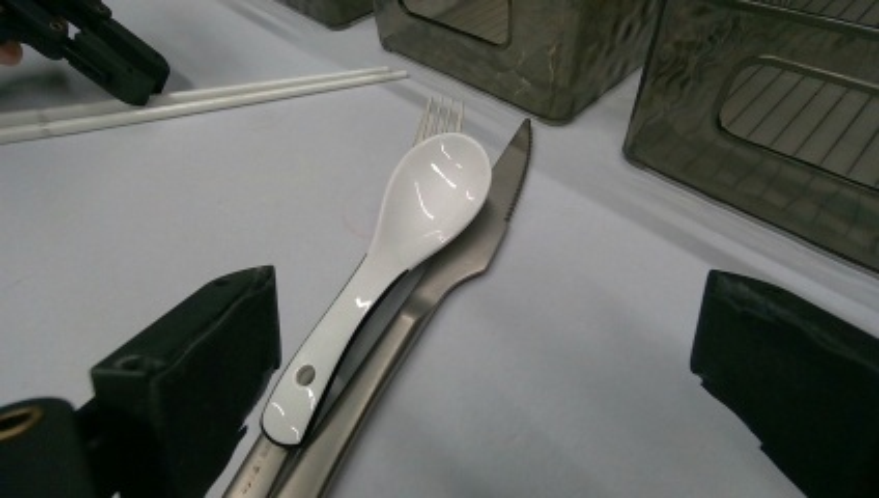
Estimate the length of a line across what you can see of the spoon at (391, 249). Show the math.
Physical size: about 13.2 cm
Opposite edges: (262, 422), (473, 140)
Size in pixels = sqrt((473 - 262)^2 + (422 - 140)^2) = 352 px
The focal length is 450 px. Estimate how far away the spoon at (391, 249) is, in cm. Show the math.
Depth = focal length * physical size / size in pixels = 450 * 13.2 / 352 = 16.9 cm
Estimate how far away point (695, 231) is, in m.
0.178
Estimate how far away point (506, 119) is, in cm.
23.7
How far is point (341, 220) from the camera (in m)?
0.200
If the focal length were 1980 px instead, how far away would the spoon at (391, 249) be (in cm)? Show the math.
Depth = focal length * physical size / size in pixels = 1980 * 13.2 / 352 = 74.2 cm
